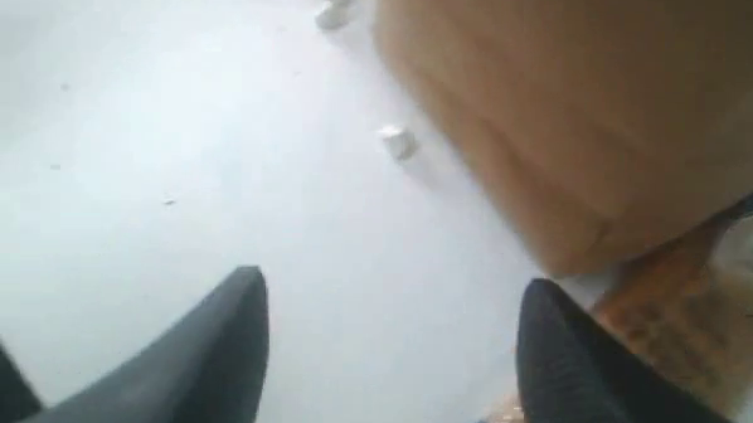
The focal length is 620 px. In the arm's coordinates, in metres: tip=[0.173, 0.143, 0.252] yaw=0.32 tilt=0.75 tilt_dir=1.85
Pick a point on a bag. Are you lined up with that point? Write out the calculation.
Bag: pixel (605, 56)
Going straight down, the gripper lands at: (373, 390)
Gap right in the picture ≈ 0.079 m
Gap up in the picture ≈ 0.110 m
Picture right, in the arm's axes = (cos(yaw), sin(yaw)) = (cos(0.32), sin(0.32)) = (0.949, 0.315)
Picture up, in the arm's axes = (-sin(yaw), cos(yaw)) = (-0.315, 0.949)
Move = gap right × picture right + gap up × picture up = 0.079 × (0.949, 0.315) + 0.110 × (-0.315, 0.949) = (0.040, 0.129) m
Target = tip + move = (0.173, 0.143) + (0.040, 0.129) = (0.213, 0.272) m
Length of the move = √(0.040² + 0.129²) = 0.135 m
Lined up (within 0.02 m)? 0.135 ≥ 0.02, so no
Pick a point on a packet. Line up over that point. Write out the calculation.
Packet: pixel (680, 307)
Going straight down, the gripper lands at: (373, 390)
Gap right in the picture ≈ 0.172 m
Gap up in the picture ≈ 0.045 m
Picture right, in the arm's axes = (cos(yaw), sin(yaw)) = (cos(0.32), sin(0.32)) = (0.949, 0.315)
Picture up, in the arm's axes = (-sin(yaw), cos(yaw)) = (-0.315, 0.949)
Move = gap right × picture right + gap up × picture up = 0.172 × (0.949, 0.315) + 0.045 × (-0.315, 0.949) = (0.149, 0.097) m
Target = tip + move = (0.173, 0.143) + (0.149, 0.097) = (0.322, 0.240) m
Length of the move = √(0.149² + 0.097²) = 0.178 m
Lined up to begin with (within 0.02 m)? 0.178 ≥ 0.02, so no
